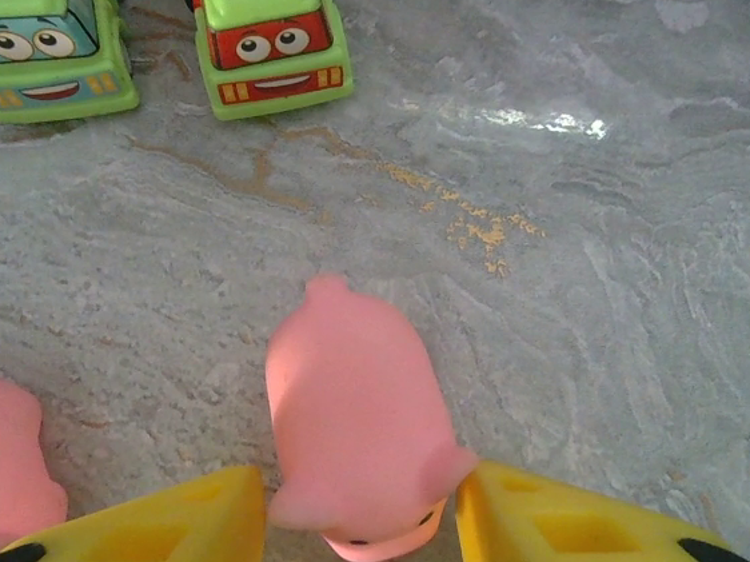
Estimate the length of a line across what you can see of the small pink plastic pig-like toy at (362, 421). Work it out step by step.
Physical size ≈ 3.9 cm
Opposite edges: (302, 529), (414, 328)
Apparent size = √((414 - 302)² + (529 - 328)²) = 230 px
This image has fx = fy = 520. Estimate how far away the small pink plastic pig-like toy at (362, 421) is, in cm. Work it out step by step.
Depth = focal length · physical size / apparent size = 520 · 3.9 / 230 = 8.8 cm
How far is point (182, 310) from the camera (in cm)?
10.9
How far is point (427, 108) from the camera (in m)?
0.115
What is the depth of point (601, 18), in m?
0.117
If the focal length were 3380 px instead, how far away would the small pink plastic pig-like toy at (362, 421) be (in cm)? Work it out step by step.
Depth = focal length · physical size / apparent size = 3380 · 3.9 / 230 = 57.3 cm
